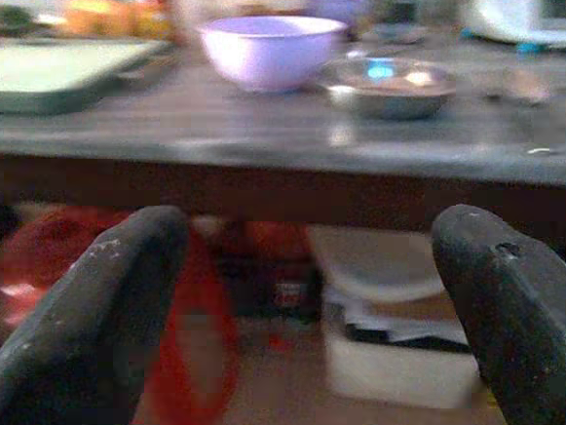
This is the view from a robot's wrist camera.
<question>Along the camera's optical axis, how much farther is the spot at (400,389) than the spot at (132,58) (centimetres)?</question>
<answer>The spot at (400,389) sits 37.2 cm further back.</answer>
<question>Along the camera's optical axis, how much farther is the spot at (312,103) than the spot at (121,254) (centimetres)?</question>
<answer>The spot at (312,103) sits 32.8 cm further back.</answer>
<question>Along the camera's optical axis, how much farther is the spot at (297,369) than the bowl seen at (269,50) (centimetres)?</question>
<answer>The spot at (297,369) sits 54.5 cm further back.</answer>
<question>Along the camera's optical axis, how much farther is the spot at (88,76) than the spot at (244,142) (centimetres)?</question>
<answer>The spot at (88,76) sits 7.5 cm further back.</answer>
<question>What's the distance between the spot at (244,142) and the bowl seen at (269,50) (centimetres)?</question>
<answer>They're about 11.9 cm apart.</answer>
